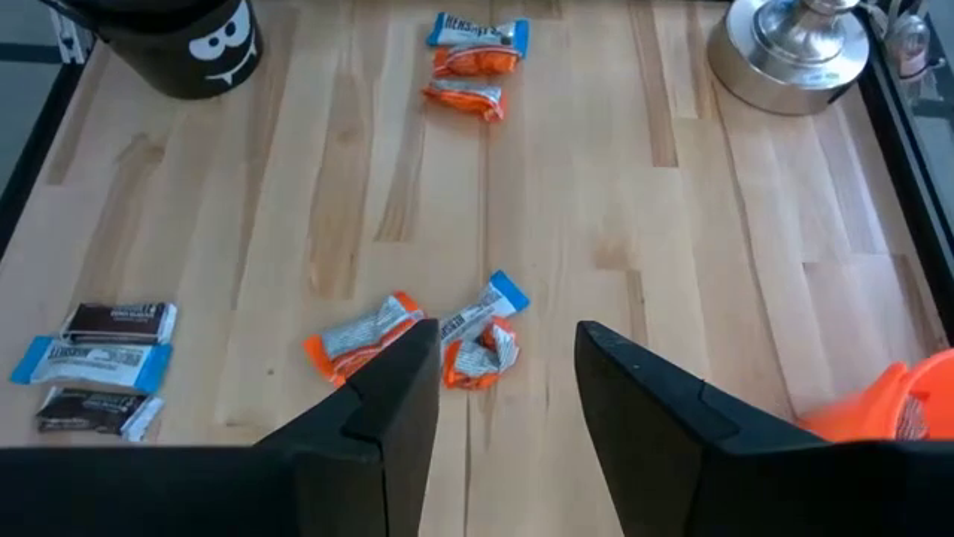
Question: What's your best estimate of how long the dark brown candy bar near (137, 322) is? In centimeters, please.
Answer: Around 7.5 cm.

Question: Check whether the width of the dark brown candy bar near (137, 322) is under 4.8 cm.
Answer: Yes.

